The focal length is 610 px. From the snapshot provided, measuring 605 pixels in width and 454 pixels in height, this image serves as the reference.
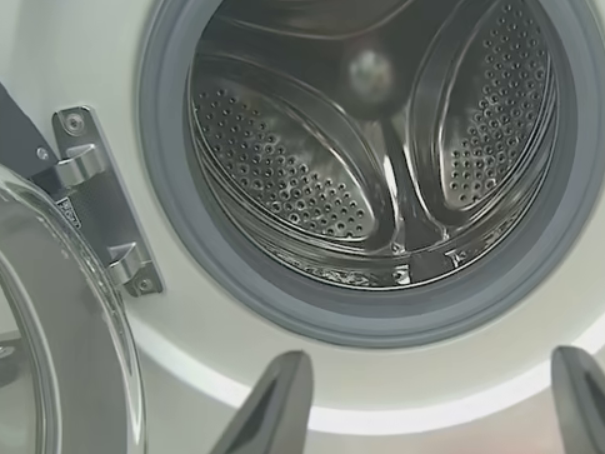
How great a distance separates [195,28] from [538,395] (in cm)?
38.4

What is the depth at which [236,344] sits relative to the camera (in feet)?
1.651

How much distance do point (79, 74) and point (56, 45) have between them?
20mm

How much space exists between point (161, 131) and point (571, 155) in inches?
11.31

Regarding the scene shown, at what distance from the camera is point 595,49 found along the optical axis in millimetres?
393

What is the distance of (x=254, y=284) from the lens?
486mm

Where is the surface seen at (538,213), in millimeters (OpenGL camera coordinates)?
(181, 12, -451)

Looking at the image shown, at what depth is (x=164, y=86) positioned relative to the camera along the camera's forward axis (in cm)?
43.3

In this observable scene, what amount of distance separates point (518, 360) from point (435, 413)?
84mm

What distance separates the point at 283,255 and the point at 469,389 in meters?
0.195

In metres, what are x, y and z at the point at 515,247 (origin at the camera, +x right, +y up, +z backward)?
(0.167, -0.015, -0.459)

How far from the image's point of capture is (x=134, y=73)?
0.431 meters

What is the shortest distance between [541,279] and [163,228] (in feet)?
0.960

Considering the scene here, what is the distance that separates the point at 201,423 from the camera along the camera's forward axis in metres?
0.518

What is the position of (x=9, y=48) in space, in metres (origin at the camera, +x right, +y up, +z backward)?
(-0.170, 0.104, -0.411)

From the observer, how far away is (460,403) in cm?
49.8

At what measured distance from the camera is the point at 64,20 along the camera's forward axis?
41.5 cm

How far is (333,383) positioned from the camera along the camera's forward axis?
50.6 cm
